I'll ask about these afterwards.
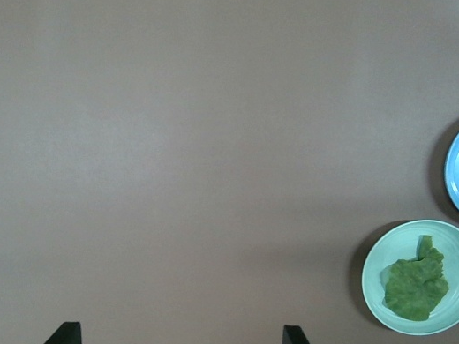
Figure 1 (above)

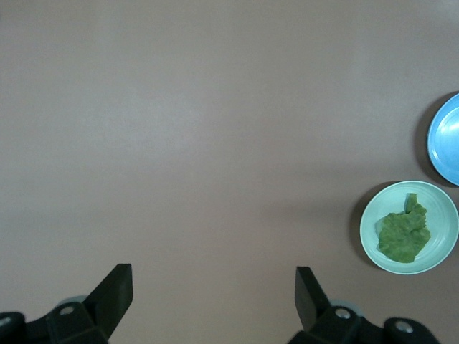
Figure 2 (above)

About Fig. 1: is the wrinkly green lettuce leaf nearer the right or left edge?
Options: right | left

right

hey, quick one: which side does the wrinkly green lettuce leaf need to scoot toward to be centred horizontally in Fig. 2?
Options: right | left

left

